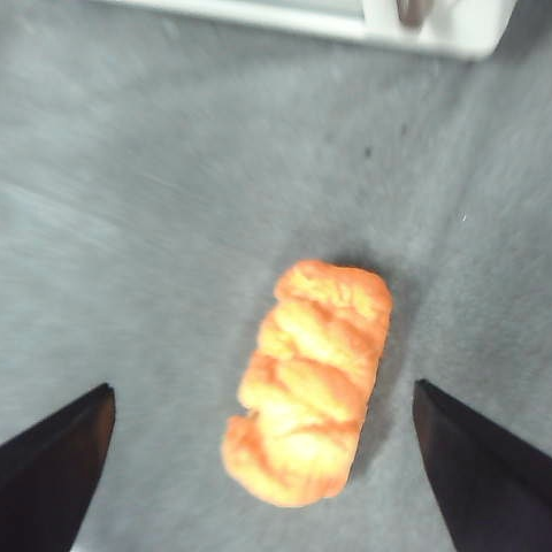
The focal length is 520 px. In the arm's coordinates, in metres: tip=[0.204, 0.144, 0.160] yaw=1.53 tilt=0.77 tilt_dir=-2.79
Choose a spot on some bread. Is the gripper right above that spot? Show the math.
Bread: pixel (309, 380)
Spot straight below the gripper: (353, 423)
Gap right in the picture ≈ -0.016 m
Gap up in the picture ≈ 0.017 m
Picture right, in the arm's axes = (cos(yaw), sin(yaw)) = (cos(1.53), sin(1.53)) = (0.041, 0.999)
Picture up, in the arm's axes = (-sin(yaw), cos(yaw)) = (-0.999, 0.041)
Move = gap right · picture right + gap up · picture up = -0.016 · (0.041, 0.999) + 0.017 · (-0.999, 0.041) = (-0.018, -0.015) m
Goal = tip + move = (0.204, 0.144) + (-0.018, -0.015) = (0.186, 0.129) m
Distance to move = √((-0.018)² + (-0.015)²) = 0.023 m
Lined up (within 0.02 m)? 0.023 ≥ 0.02, so no
